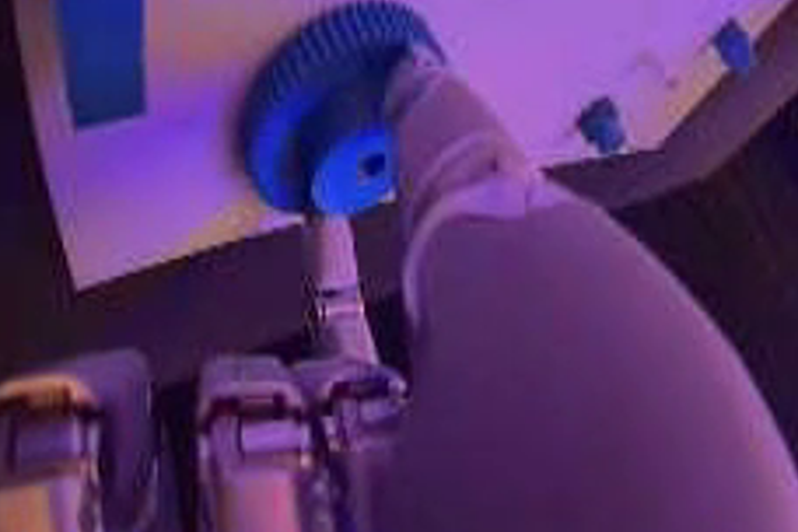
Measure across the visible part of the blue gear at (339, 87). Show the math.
Physical span ≈ 5.4 cm
Edge pixels: (290, 213), (374, 1)
Span in the image = √((374 − 290)² + (213 − 1)²) = 228 px
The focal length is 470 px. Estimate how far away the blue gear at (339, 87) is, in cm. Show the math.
Depth = focal length × physical span / span in the image = 470 × 5.4 / 228 = 11.1 cm
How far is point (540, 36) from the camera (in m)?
0.157
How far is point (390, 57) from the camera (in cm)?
11.2
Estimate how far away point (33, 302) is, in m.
0.113
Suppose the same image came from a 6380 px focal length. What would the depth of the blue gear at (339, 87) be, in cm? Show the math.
Depth = focal length × physical span / span in the image = 6380 × 5.4 / 228 = 151.1 cm
